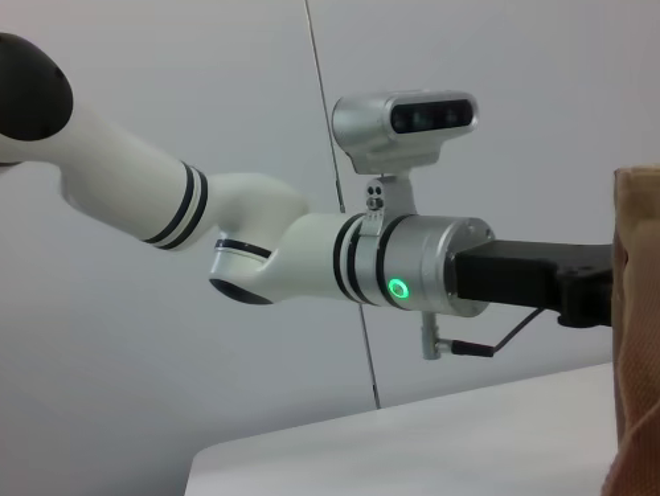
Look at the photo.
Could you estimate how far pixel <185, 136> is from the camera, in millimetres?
Somewhere near 785 millimetres.
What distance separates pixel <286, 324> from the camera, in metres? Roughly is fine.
Pixel <286, 324> sits about 0.81 metres away.
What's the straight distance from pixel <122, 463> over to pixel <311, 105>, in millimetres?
Just about 402 millimetres.
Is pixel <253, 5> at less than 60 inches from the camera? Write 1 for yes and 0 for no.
1
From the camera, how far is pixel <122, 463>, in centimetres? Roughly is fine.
About 80 centimetres from the camera.
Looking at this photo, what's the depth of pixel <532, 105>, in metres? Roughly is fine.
0.83 metres, roughly.
